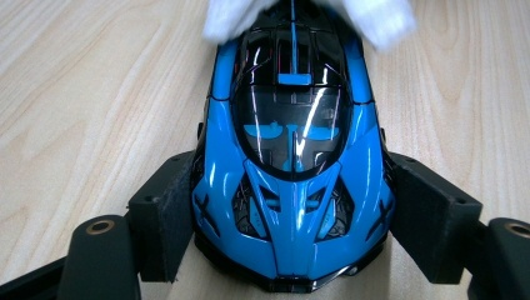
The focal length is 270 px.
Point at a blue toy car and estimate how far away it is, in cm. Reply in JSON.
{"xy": [293, 200], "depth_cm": 7.5}
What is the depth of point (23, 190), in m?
0.109
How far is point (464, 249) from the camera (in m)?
0.063
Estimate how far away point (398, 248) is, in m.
0.101
